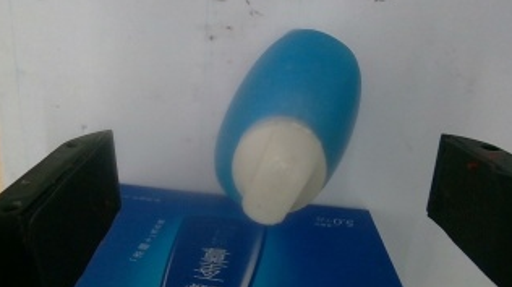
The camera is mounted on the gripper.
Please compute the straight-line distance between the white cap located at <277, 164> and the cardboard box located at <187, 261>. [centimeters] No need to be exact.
Going straight from the white cap located at <277, 164> to the cardboard box located at <187, 261> covers 15 centimeters.
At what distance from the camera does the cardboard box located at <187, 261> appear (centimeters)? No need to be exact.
From the lens, the cardboard box located at <187, 261> is about 23 centimeters away.
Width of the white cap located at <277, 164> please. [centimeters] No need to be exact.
Measured across, the white cap located at <277, 164> comes to 3 centimeters.
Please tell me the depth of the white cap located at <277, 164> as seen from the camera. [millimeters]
Seen from the camera, the white cap located at <277, 164> lies at a depth of 112 millimeters.
